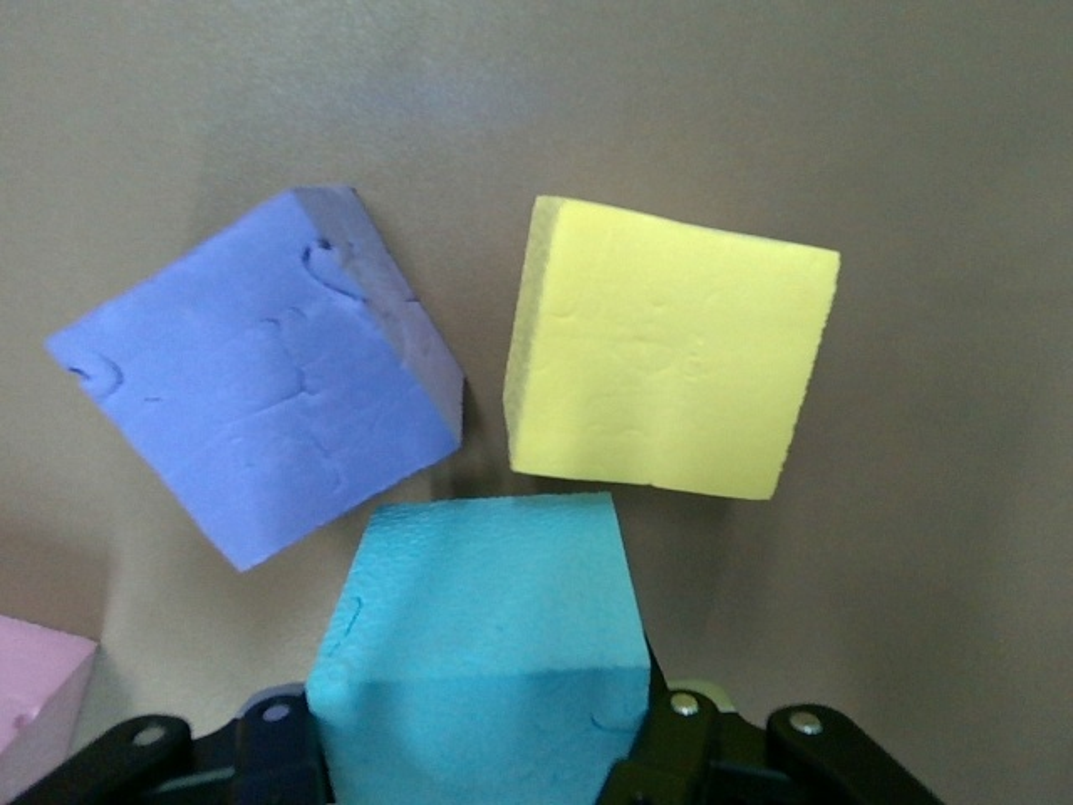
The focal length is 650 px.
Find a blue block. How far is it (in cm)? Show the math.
Position in the image: (277, 373)
Edges: (190, 253), (350, 507)
Span in the image = √((350 - 190)² + (507 - 253)²) = 300 px
True span ≈ 6.0 cm
Distance = focal length · true span / span in the image = 650 · 6.0 / 300 = 13.0 cm
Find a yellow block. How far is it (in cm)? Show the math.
Position in the image: (664, 344)
Edges: (644, 484), (688, 225)
Span in the image = √((688 - 644)² + (484 - 225)²) = 263 px
True span ≈ 5.7 cm
Distance = focal length · true span / span in the image = 650 · 5.7 / 263 = 14.1 cm
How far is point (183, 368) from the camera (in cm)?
12.9
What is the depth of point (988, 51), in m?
0.179
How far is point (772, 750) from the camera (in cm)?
10.6
